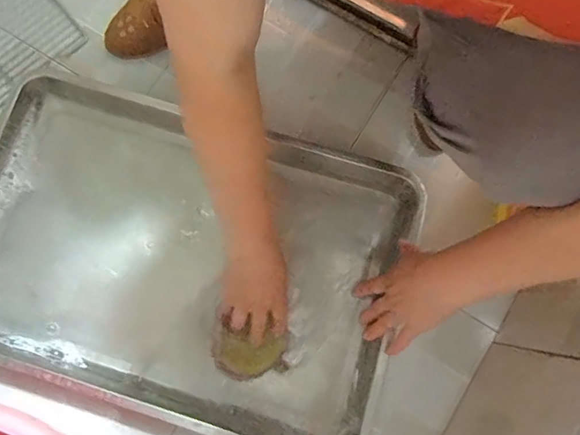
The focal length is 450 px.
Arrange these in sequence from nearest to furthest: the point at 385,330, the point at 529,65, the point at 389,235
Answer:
the point at 529,65 < the point at 385,330 < the point at 389,235

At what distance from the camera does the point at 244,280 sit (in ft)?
1.637

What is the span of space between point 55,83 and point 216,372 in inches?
18.26

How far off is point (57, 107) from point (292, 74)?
34.4 cm

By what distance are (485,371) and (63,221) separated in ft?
1.937

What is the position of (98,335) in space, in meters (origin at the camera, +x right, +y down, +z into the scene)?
(-0.252, 0.155, 0.576)

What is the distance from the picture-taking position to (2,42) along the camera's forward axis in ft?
2.176

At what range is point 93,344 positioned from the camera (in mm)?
574

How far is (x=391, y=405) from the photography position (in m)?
0.570

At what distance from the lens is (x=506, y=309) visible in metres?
0.606

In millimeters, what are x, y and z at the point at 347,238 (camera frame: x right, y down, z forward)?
(77, 28, 615)

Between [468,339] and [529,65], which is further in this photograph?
[468,339]

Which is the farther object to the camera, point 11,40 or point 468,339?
point 11,40

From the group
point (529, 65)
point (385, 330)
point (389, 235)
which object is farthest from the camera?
point (389, 235)

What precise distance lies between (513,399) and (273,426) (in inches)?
10.70

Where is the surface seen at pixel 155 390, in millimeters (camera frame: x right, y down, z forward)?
(-170, 218, 558)

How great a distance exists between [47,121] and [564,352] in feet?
2.276

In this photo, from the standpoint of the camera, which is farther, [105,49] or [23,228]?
[105,49]

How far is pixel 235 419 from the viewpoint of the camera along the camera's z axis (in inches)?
21.75

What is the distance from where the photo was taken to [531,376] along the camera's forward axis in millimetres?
484

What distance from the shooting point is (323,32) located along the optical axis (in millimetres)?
671

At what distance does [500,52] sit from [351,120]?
1.123 feet

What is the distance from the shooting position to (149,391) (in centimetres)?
55.7
